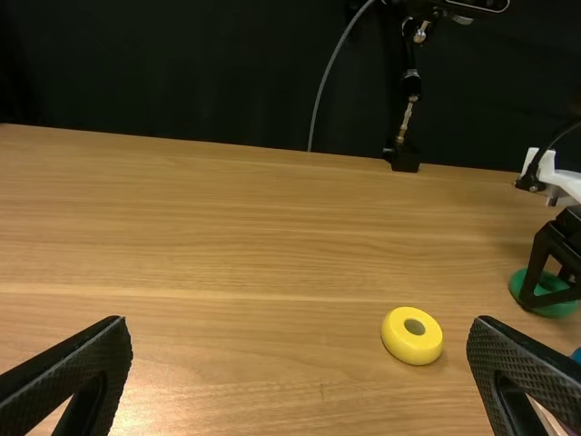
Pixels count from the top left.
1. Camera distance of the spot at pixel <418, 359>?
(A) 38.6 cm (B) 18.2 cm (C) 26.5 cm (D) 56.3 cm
(C) 26.5 cm
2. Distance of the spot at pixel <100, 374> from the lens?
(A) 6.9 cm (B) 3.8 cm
(A) 6.9 cm
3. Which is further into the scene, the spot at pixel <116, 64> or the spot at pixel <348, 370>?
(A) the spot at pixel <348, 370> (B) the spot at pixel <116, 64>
(B) the spot at pixel <116, 64>
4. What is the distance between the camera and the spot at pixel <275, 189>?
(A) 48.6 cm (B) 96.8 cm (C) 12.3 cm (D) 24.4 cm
(A) 48.6 cm
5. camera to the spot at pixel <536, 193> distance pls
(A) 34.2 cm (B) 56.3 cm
(A) 34.2 cm
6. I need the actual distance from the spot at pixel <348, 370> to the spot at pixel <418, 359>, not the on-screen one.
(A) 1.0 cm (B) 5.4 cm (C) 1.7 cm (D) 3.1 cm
(B) 5.4 cm
